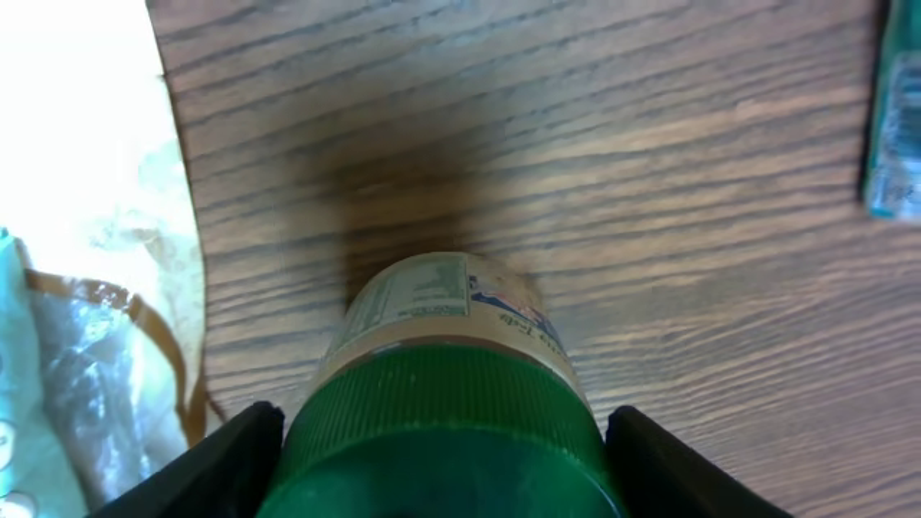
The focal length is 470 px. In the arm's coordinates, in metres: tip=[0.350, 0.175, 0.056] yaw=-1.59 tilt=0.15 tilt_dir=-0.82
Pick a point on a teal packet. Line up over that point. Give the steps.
Teal packet: at (894, 160)
Spot straight below the gripper: (436, 303)
Offset right in the image ≈ 0.136 m
Offset up in the image ≈ 0.048 m
Image right, in the arm's axes = (cos(yaw), sin(yaw)) = (cos(-1.59), sin(-1.59)) = (-0.019, -1.000)
Image up, in the arm's axes = (-sin(yaw), cos(yaw)) = (1.000, -0.019)
Move = offset right × image right + offset up × image up = 0.136 × (-0.019, -1.000) + 0.048 × (1.000, -0.019) = (0.045, -0.137) m
Goal = tip + move = (0.350, 0.175) + (0.045, -0.137) = (0.395, 0.038) m
Length of the move = √(0.045² + (-0.137)²) = 0.144 m
Already lined up (within 0.02 m)? 0.144 ≥ 0.02, so no
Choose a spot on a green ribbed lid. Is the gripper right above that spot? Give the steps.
Green ribbed lid: at (446, 430)
Spot straight below the gripper: (436, 303)
Offset right in the image ≈ -0.003 m
Offset up in the image ≈ 0.016 m, ignoring height (the point only appears below the landing spot because of the viewpoint)
Image right, in the arm's axes = (cos(yaw), sin(yaw)) = (cos(-1.59), sin(-1.59)) = (-0.019, -1.000)
Image up, in the arm's axes = (-sin(yaw), cos(yaw)) = (1.000, -0.019)
Move = offset right × image right + offset up × image up = -0.003 × (-0.019, -1.000) + 0.016 × (1.000, -0.019) = (0.016, 0.003) m
Goal = tip + move = (0.350, 0.175) + (0.016, 0.003) = (0.366, 0.178) m
Length of the move = √(0.016² + 0.003²) = 0.016 m
Lined up (within 0.02 m)? 0.016 < 0.02, so yes
